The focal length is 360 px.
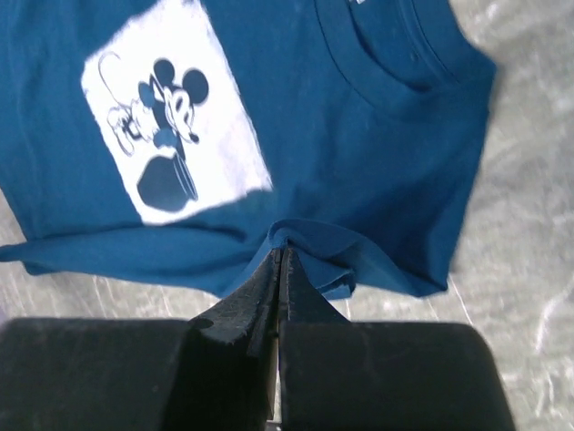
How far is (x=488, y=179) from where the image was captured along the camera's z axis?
0.228 m

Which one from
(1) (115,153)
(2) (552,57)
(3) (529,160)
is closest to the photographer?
(2) (552,57)

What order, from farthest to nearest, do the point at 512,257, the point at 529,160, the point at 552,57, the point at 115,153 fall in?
the point at 115,153 → the point at 512,257 → the point at 529,160 → the point at 552,57

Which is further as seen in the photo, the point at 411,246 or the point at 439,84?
the point at 411,246

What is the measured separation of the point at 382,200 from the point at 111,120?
0.286 meters

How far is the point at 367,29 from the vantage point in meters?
0.229

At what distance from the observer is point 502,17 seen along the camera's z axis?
197mm

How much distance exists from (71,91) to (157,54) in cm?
13.5

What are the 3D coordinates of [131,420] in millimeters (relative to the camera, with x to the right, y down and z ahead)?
(-13, 17, 29)

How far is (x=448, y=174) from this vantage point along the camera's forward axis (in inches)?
9.32

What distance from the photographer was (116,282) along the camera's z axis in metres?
0.469

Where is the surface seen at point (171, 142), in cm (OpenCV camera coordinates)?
(-11.0, -6.9, 34.1)

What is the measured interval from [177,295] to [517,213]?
349mm

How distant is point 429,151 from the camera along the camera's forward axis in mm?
236

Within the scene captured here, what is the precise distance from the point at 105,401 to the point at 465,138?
0.243m

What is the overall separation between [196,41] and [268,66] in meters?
0.070

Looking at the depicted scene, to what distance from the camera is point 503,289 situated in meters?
0.246

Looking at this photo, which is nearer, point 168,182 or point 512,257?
point 512,257

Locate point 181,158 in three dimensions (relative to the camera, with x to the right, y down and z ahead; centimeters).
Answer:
(-10.0, -5.5, 34.2)

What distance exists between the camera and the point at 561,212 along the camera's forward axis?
215 millimetres

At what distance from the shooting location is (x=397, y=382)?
0.030 m

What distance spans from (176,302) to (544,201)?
372 millimetres

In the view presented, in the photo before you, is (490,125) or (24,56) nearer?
(490,125)
